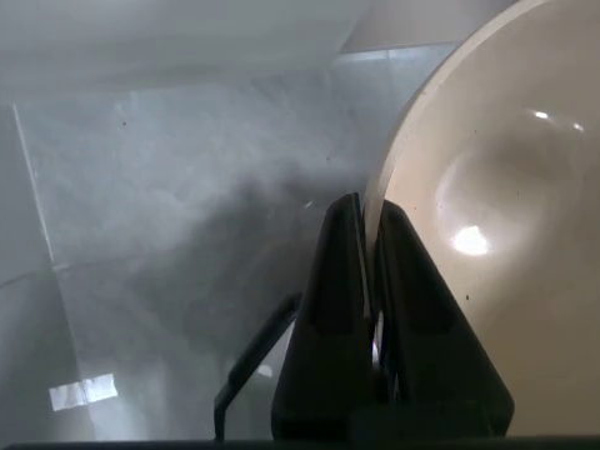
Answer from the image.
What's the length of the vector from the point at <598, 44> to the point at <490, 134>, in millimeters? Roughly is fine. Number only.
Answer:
42
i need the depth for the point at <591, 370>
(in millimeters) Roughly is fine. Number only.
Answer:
140
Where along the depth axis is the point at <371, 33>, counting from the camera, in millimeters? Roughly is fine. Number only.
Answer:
514
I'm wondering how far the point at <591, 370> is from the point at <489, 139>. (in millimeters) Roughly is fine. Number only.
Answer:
94
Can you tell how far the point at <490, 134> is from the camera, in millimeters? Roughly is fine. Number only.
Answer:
147
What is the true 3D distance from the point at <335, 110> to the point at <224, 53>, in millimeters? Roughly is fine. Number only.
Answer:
265
